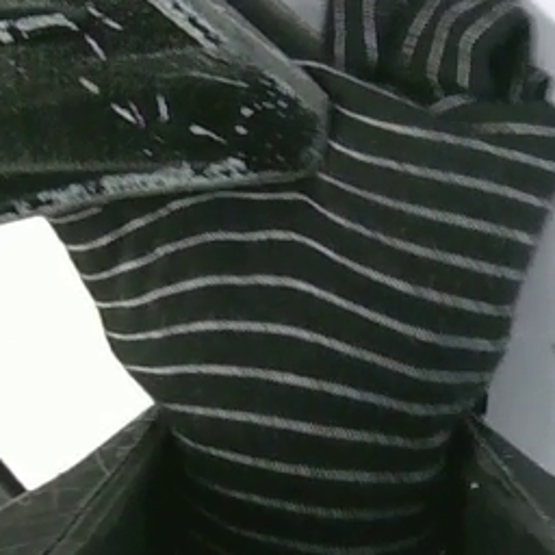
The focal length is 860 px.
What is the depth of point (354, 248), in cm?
11.2
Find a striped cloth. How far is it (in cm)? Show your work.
Location: (313, 328)
Edge pixels: (81, 270), (491, 373)
Span in the image = sqrt((491 - 81)**2 + (373 - 270)**2) = 423 px
Real span ~ 6.0 cm
Depth = focal length * real span / span in the image = 860 * 6.0 / 423 = 12.2 cm
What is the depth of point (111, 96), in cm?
10.3
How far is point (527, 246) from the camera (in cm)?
11.3
